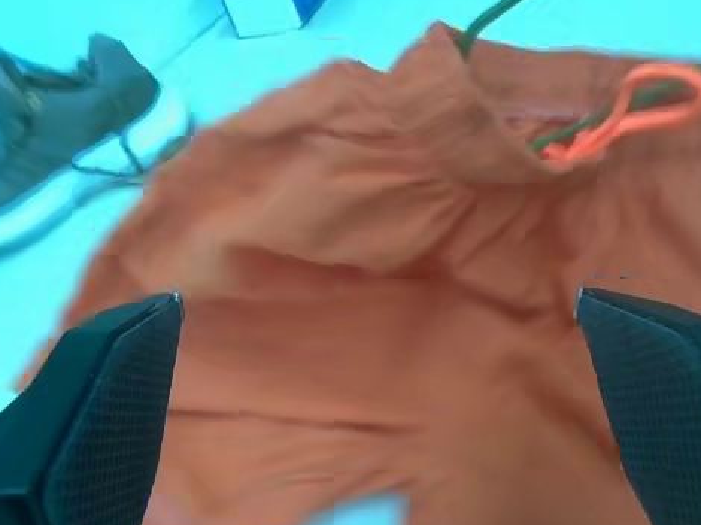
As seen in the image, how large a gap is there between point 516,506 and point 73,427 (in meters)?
0.211

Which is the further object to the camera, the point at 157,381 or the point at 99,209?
the point at 99,209

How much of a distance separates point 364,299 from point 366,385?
0.042 meters

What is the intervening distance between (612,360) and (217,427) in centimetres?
22.0

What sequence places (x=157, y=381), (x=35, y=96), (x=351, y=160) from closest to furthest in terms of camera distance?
(x=157, y=381) < (x=351, y=160) < (x=35, y=96)

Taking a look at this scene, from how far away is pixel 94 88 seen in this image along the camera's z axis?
48.8cm

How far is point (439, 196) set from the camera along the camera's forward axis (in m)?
0.238

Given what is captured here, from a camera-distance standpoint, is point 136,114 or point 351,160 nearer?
point 351,160

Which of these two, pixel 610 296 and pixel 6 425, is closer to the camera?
pixel 6 425

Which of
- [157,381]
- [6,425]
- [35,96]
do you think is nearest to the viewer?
[6,425]

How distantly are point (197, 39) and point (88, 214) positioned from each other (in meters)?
0.347

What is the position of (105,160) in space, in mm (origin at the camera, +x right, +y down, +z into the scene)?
(-215, -90, 509)

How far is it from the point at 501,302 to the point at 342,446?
9.8cm

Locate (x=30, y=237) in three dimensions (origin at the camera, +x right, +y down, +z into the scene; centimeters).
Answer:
(-27.8, -2.1, 50.1)

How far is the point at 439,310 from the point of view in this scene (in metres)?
0.281

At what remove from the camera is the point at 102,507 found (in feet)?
0.226

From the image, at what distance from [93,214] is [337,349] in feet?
1.057

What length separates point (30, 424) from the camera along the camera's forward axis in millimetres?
63

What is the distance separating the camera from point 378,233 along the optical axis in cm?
23.8

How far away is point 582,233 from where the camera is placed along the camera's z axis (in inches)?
11.31

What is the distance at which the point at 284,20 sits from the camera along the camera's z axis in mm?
676

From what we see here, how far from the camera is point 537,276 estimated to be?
10.86 inches

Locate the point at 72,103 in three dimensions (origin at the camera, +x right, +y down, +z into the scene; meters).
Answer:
(-0.230, -0.132, 0.478)
